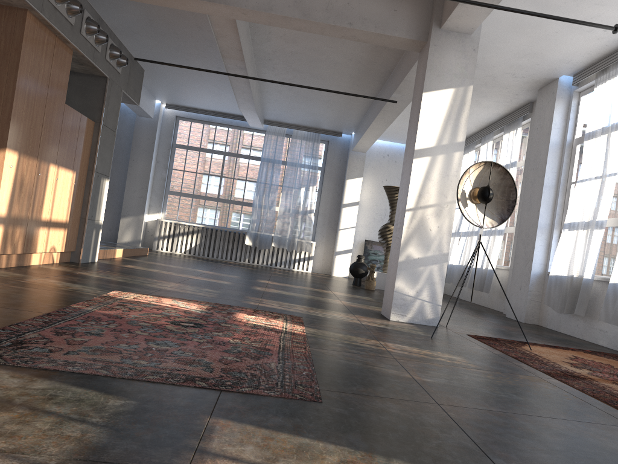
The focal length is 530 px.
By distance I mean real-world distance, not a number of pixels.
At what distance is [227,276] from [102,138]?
9.77 ft

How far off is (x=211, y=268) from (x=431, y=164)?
5790mm

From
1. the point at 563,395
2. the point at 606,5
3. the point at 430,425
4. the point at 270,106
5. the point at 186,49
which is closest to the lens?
the point at 430,425

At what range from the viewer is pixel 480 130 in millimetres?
12519

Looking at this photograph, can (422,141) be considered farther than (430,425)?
Yes

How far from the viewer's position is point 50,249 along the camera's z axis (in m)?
6.87

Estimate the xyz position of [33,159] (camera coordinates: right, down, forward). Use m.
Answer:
(-3.40, -0.96, 6.08)

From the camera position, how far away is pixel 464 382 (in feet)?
11.2

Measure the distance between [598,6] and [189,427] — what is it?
259 inches

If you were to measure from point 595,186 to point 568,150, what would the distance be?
1.28 m

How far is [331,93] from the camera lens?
37.1 feet

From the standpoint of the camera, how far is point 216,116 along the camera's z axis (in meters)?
14.6

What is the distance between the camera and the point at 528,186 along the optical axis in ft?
29.9

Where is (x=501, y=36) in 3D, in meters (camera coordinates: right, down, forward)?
(2.35, -2.86, 7.39)

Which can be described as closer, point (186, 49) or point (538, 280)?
point (538, 280)

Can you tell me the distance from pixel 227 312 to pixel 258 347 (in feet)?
4.65

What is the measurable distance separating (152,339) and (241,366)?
69 centimetres

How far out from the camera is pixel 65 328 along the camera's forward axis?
10.7 feet

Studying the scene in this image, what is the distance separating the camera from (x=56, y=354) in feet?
8.68

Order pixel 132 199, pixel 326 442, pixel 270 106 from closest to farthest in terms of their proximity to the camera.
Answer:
pixel 326 442 → pixel 270 106 → pixel 132 199

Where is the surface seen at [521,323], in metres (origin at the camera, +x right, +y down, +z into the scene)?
(2.98, 1.25, 8.38)

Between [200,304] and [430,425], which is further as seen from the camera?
[200,304]

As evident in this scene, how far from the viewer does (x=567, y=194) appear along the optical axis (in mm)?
8440
